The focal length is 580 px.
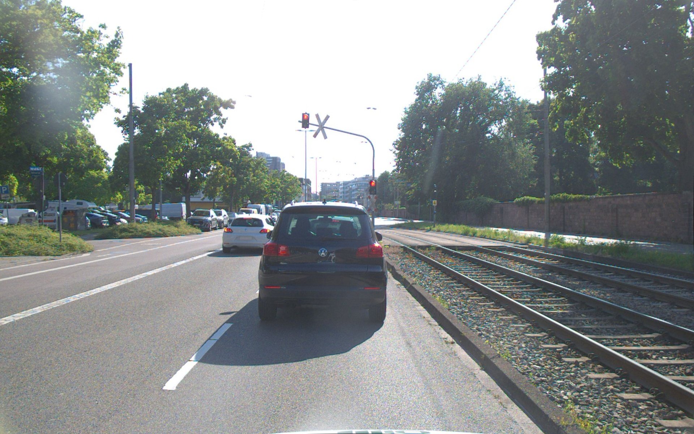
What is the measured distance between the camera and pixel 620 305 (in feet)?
33.0

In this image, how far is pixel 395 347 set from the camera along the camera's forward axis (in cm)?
676

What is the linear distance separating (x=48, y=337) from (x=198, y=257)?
1191 centimetres

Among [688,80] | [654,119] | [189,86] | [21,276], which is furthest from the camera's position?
[189,86]

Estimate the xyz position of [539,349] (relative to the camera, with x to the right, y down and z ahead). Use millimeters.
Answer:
(2209, 1542, 6919)

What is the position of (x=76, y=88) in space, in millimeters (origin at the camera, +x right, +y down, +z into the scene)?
(-10190, -4404, 21500)

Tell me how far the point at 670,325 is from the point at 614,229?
932 inches

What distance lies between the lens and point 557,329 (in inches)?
305

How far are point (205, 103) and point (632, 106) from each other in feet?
121

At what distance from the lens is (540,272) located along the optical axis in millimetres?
15297

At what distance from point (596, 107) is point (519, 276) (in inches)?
569

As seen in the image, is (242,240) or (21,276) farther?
(242,240)

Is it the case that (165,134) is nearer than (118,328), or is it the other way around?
(118,328)

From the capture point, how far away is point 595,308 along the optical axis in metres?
9.71

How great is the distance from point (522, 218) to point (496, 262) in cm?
2784

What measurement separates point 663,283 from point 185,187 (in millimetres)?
46217

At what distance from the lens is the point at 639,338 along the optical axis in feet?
24.6

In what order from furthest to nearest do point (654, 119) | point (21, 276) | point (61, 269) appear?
point (654, 119)
point (61, 269)
point (21, 276)

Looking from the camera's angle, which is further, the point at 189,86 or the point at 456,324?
the point at 189,86

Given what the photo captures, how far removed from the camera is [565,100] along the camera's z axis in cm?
2774

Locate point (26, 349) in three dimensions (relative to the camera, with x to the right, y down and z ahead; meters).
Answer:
(-3.56, 1.42, 6.37)

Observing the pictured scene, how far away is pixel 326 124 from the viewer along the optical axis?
30.5m

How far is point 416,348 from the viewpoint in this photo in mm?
6764
